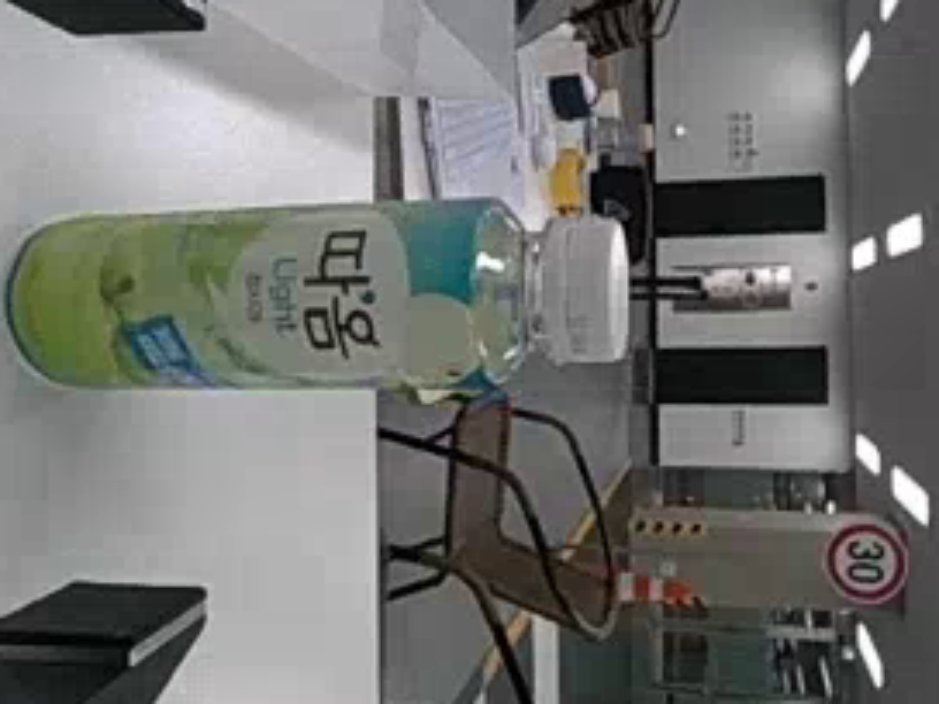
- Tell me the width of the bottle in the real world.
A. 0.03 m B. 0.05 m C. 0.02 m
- B. 0.05 m
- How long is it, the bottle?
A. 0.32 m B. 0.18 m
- B. 0.18 m
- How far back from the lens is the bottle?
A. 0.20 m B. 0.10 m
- A. 0.20 m
